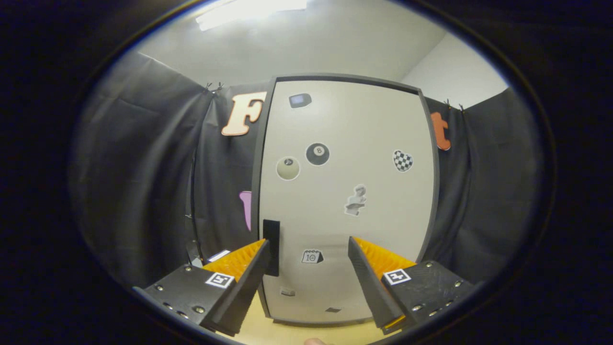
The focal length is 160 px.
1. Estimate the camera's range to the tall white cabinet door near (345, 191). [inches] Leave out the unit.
9.2
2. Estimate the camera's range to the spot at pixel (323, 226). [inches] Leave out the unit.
9.1
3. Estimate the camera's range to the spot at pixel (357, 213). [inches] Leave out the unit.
9.1
